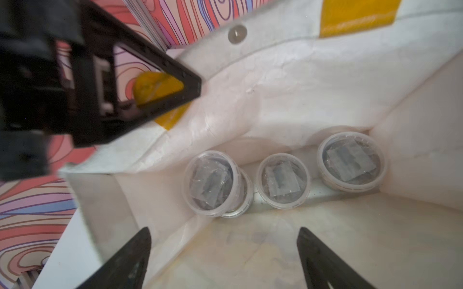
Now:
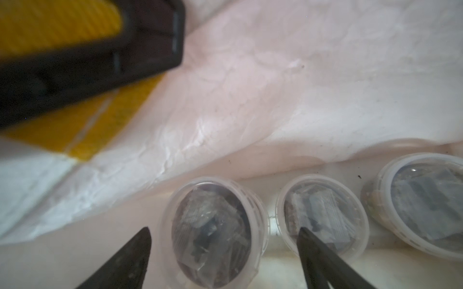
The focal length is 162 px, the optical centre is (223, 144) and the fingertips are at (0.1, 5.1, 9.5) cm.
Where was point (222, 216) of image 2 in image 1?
[218, 171]
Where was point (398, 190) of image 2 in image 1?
[328, 156]
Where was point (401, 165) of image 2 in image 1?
[328, 140]
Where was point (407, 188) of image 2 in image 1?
[333, 154]
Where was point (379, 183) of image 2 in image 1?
[317, 153]
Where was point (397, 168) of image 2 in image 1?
[326, 143]
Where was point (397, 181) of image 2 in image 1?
[328, 150]
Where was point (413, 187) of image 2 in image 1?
[336, 153]
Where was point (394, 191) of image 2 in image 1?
[326, 157]
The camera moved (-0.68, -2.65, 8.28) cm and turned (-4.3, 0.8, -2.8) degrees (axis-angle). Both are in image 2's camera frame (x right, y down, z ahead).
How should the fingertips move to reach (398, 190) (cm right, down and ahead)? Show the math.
In image 1: (328, 156)
Lens distortion: small
Corrected for the turn = (328, 156) rotated by (4.3, -0.8, 2.8) degrees = (324, 149)
Disparity in x = 324 - 398 = -74 px
Pixels from centre = 324 - 223 = 101 px
Depth = (focal length * move right - pixels from centre * move ahead) / disparity = (162 * (-0.68) - 101 * 8.28) / (-74) = (-110.16 - 836.28) / (-74) = -946.44 / (-74) = 12.8 cm
Right of the camera ~ 13.8 cm
Down from the camera ~ 3.4 cm
From the fingertips = (right, down, depth) - fingertips = (13.8, 3.4, 12.8) - (0.1, 5.1, 9.5) = (13.7, -1.7, 3.3) cm
Would closing now pinch that exact spot? no
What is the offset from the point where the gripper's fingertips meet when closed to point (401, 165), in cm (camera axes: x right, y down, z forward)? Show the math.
In image 1: (328, 140)
Lens distortion: small
Corrected for the turn = (328, 140) rotated by (4.3, -0.8, 2.8) degrees = (326, 133)
Disparity in x = 326 - 401 = -75 px
Pixels from centre = 326 - 223 = 103 px
Depth = (focal length * move right - pixels from centre * move ahead) / disparity = (162 * (-0.68) - 103 * 8.28) / (-75) = (-110.16 - 852.84) / (-75) = -963 / (-75) = 12.8 cm
Right of the camera = (x - centre x) * depth / focal length = (401 - 223) * 12.8 / 162 = 14.1 cm
Down from the camera = (y - centre y) * depth / focal length = (165 - 144) * 12.8 / 162 = 1.7 cm
From the fingertips = (right, down, depth) - fingertips = (14.1, 1.7, 12.8) - (0.1, 5.1, 9.5) = (14.0, -3.4, 3.3) cm
Would closing now pinch that exact spot? no
